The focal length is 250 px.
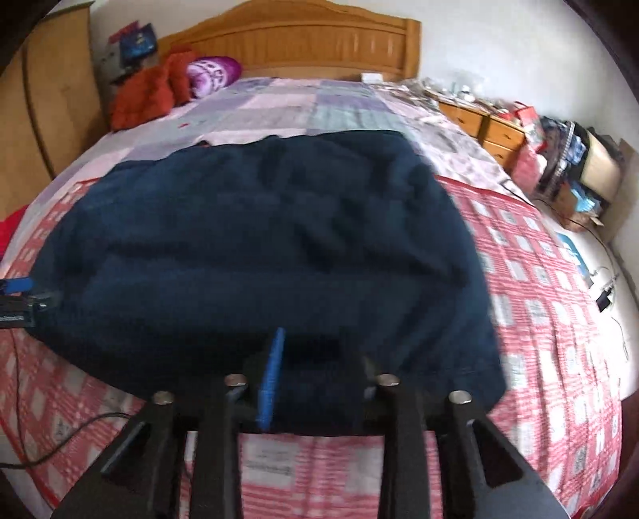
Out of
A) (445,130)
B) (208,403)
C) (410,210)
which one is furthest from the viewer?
(445,130)

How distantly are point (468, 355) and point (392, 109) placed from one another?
1.037 meters

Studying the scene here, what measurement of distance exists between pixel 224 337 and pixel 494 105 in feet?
7.471

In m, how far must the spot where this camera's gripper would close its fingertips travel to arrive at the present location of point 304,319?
0.017

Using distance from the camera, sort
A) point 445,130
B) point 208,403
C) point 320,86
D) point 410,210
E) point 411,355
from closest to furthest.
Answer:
point 208,403
point 411,355
point 410,210
point 445,130
point 320,86

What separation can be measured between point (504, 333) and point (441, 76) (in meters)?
1.933

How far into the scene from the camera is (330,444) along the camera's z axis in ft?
0.519

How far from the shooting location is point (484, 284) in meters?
0.167

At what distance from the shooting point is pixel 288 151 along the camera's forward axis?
0.839ft

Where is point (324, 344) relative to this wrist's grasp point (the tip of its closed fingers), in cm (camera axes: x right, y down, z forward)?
(0.5, 0.8, 1.0)

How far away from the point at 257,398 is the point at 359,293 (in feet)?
0.331

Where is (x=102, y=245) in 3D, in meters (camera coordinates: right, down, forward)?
(-0.202, -0.022, 0.170)

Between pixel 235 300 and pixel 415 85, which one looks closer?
pixel 235 300

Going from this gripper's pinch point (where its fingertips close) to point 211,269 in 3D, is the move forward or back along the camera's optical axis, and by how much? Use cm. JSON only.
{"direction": "forward", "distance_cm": 3.5}

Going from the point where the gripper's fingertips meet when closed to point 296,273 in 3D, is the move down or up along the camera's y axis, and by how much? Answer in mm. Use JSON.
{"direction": "up", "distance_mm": 33}

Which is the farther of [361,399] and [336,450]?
[336,450]

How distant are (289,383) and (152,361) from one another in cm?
9.2

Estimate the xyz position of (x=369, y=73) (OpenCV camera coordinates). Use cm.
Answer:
(38.7, -136.9, 129.6)

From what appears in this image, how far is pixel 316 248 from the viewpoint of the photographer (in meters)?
0.174

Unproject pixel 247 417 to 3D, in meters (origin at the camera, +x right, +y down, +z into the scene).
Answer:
(-0.020, 0.046, 0.064)

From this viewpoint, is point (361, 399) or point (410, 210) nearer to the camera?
point (361, 399)

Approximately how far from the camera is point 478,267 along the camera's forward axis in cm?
17.1

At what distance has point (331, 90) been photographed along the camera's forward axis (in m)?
1.055

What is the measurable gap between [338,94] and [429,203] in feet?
3.584

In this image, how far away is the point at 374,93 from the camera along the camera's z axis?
1.064m

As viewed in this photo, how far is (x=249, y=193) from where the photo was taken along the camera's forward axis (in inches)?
8.28

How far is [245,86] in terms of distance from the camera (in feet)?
3.965
